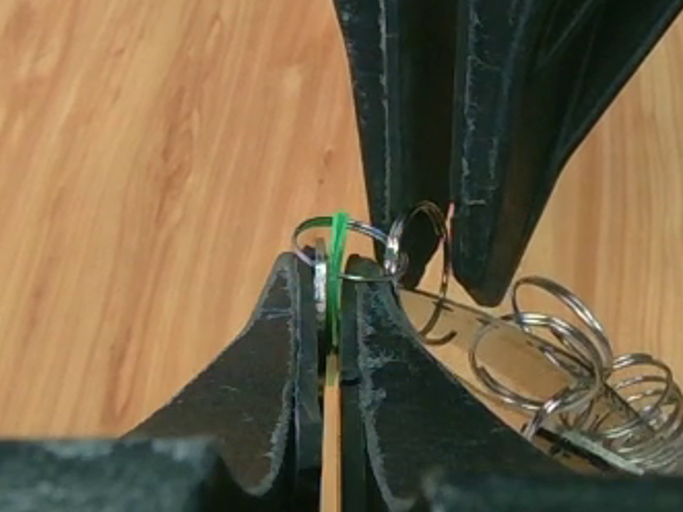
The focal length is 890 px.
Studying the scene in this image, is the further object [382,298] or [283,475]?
[382,298]

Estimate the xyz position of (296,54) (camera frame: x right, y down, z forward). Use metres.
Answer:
(-0.026, -0.117, 0.510)

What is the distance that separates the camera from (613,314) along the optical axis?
1.169ft

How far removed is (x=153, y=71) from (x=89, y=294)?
0.510 ft

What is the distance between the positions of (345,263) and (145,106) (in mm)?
443

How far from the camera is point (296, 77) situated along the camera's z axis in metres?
0.501

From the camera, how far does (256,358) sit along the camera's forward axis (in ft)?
0.326

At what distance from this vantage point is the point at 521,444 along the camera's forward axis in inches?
3.01

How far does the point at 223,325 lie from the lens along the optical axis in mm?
446

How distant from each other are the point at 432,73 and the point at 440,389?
67mm

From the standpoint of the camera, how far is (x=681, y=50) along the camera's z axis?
0.392 metres

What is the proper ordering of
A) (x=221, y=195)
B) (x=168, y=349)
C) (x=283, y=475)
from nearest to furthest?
1. (x=283, y=475)
2. (x=168, y=349)
3. (x=221, y=195)

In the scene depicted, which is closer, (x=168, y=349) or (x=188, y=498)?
(x=188, y=498)

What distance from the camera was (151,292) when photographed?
47.9 centimetres

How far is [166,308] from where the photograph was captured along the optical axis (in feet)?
1.540

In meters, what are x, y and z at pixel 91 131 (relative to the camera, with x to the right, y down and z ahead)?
(-0.160, -0.081, 0.567)

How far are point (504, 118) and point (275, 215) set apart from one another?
33.8 cm

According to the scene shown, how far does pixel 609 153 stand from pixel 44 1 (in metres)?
0.470

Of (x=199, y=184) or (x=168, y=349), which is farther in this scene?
(x=199, y=184)

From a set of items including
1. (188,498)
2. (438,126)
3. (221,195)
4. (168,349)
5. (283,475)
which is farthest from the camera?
(221,195)

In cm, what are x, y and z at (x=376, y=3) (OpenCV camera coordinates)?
(0.5, -3.9, 13.3)

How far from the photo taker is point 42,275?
52.7cm

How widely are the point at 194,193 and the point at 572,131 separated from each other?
0.364 m
